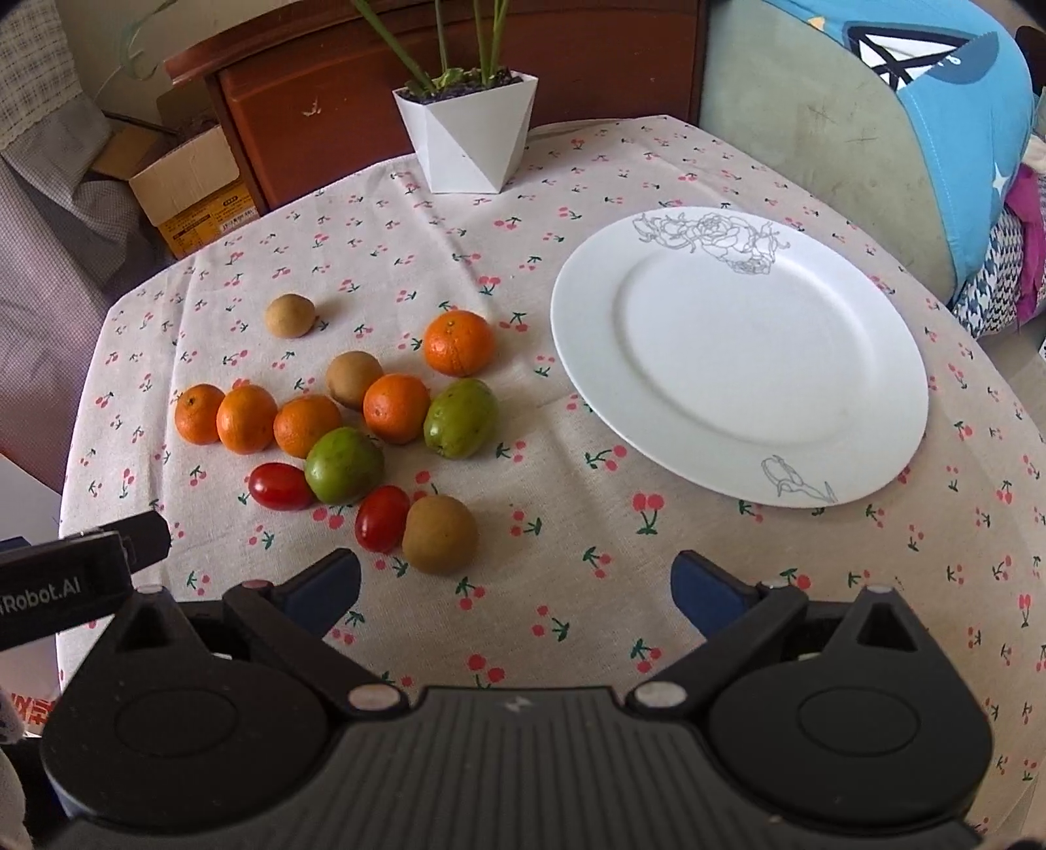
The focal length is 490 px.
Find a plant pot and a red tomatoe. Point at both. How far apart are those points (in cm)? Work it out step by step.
Plant pot: at (466, 133), depth ≈ 27.9 cm
Red tomatoe: at (381, 518), depth ≈ 17.3 cm
Difference across the image ≈ 23.4 cm
Depth difference = 27.9 − 17.3 = 10.6 cm
Distance = √(difference across the image² + depth difference²) = √(23.4² + 10.6²) = 25.7 cm
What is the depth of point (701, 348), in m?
0.219
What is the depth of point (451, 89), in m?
0.263
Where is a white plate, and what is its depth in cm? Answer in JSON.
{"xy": [739, 365], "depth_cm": 21.1}
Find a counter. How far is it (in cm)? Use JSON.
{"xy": [654, 588], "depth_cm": 16.6}
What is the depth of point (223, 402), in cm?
19.3
